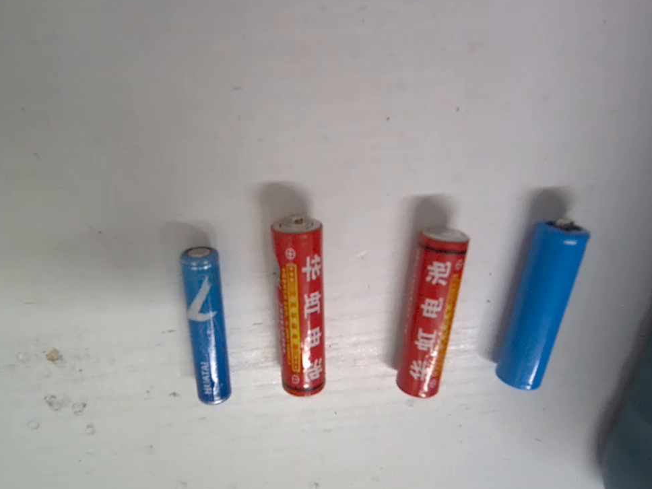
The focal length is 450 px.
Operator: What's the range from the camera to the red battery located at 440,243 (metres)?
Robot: The red battery located at 440,243 sits about 0.119 m away.
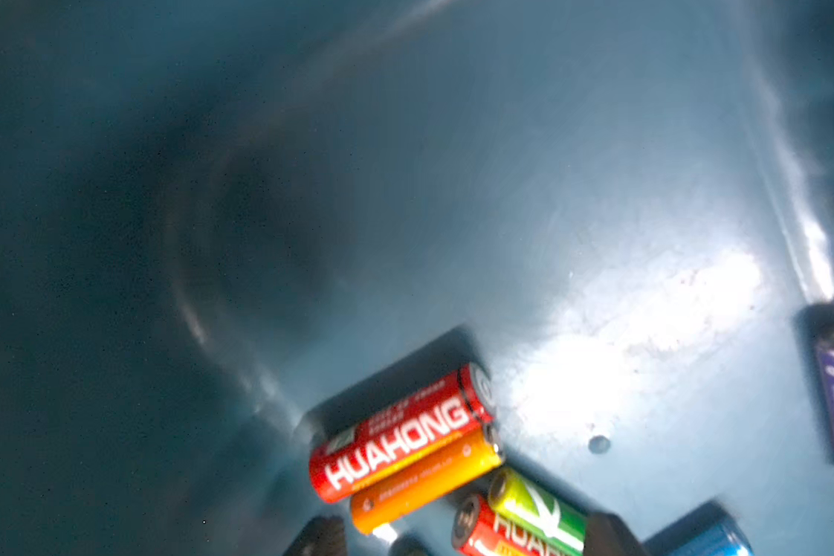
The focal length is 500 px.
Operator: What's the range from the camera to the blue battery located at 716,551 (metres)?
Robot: The blue battery located at 716,551 sits about 0.136 m away.
